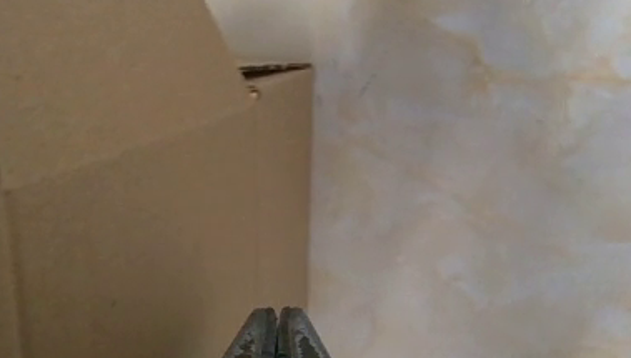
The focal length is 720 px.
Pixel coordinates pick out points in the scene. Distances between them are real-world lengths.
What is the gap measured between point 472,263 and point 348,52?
7.0 cm

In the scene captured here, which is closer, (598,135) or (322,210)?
(598,135)

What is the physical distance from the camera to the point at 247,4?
0.721ft

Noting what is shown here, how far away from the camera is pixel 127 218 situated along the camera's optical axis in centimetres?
11.9

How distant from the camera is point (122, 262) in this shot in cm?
11.8

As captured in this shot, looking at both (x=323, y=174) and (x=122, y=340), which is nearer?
(x=122, y=340)

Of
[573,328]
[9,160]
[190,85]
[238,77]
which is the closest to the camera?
[9,160]

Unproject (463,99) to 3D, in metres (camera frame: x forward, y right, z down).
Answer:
(0.198, 0.040, -0.021)

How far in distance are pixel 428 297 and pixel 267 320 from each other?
9.2 centimetres

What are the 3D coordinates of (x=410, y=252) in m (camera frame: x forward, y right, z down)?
(0.214, 0.028, 0.022)

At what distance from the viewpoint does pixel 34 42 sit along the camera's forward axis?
10.4 centimetres

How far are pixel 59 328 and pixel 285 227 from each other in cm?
10.2

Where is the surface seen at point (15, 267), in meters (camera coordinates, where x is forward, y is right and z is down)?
(0.094, -0.040, 0.012)

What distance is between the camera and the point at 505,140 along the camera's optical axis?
196 millimetres

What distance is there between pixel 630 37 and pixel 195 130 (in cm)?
10.9

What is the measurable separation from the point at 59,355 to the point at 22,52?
0.044 meters

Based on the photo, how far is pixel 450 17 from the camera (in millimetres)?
195

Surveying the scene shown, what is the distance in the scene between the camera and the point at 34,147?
0.099 metres

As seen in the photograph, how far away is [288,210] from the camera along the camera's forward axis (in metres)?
0.204

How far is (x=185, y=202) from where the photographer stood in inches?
5.49

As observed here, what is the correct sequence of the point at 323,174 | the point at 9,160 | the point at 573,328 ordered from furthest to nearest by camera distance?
the point at 323,174 > the point at 573,328 > the point at 9,160

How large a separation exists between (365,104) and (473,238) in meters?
0.049

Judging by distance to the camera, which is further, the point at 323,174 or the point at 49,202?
the point at 323,174
